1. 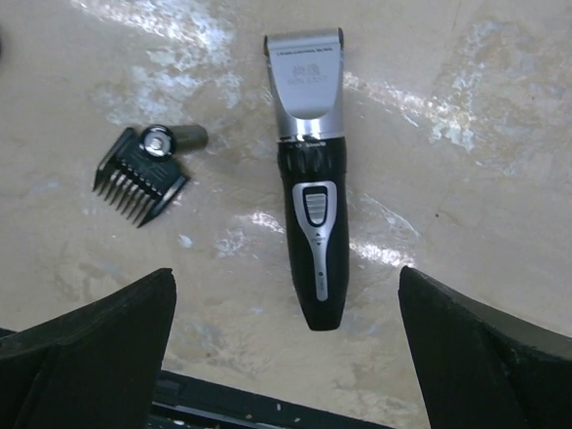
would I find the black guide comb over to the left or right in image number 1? Left.
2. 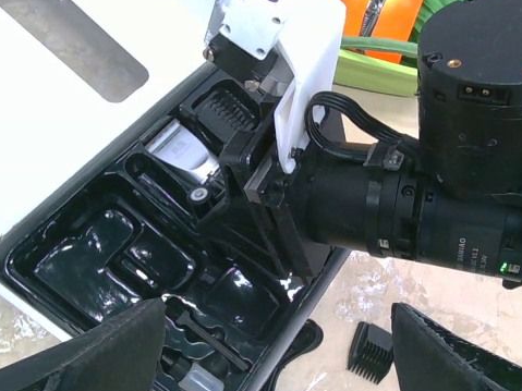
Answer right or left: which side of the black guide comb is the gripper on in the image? Left.
